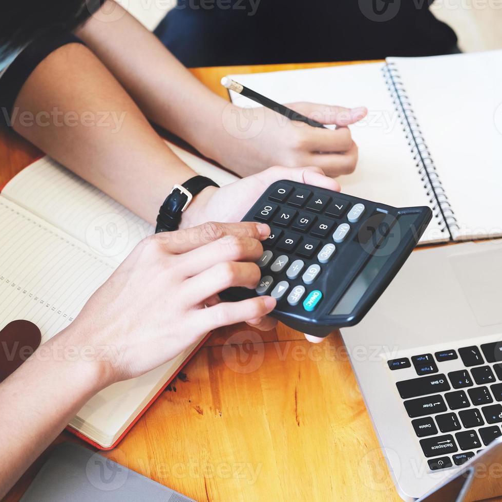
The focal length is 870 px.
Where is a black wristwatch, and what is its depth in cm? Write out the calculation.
Position in the image: (180, 202)
Opposite edges: (156, 232), (203, 176)
Apparent size = √((203 − 156)² + (232 − 176)²) = 73 px
True size ≈ 6.3 cm
Depth = focal length × true size ÷ apparent size = 870 × 6.3 ÷ 73 = 75.1 cm
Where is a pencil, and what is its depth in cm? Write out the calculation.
Position in the image: (269, 102)
Opposite edges: (222, 80), (327, 128)
Apparent size = √((327 − 222)² + (128 − 80)²) = 115 px
True size ≈ 10.3 cm
Depth = focal length × true size ÷ apparent size = 870 × 10.3 ÷ 115 = 77.9 cm
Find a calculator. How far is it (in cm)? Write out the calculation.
Position in the image: (328, 253)
Opposite edges: (222, 293), (430, 219)
Apparent size = √((430 − 222)² + (293 − 219)²) = 221 px
True size ≈ 16.7 cm
Depth = focal length × true size ÷ apparent size = 870 × 16.7 ÷ 221 = 65.7 cm
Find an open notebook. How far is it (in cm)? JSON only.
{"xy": [450, 134], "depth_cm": 84.5}
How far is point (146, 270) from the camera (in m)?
0.656
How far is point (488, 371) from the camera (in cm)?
69.4
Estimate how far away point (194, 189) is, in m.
0.758
